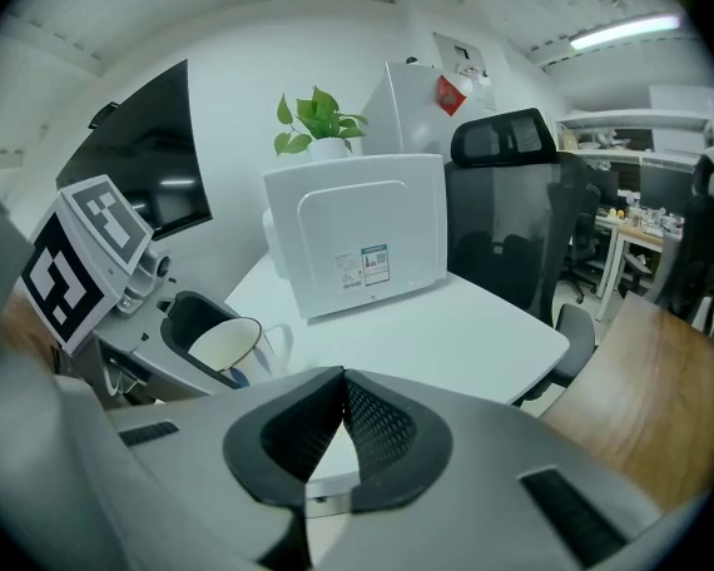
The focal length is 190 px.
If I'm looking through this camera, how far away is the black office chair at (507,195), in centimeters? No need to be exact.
49cm
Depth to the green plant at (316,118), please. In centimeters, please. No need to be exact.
32cm
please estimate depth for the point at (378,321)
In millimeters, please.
311mm
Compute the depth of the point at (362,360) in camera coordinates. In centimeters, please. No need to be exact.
24cm
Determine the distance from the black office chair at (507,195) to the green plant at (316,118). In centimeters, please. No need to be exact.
61cm
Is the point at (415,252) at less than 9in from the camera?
No
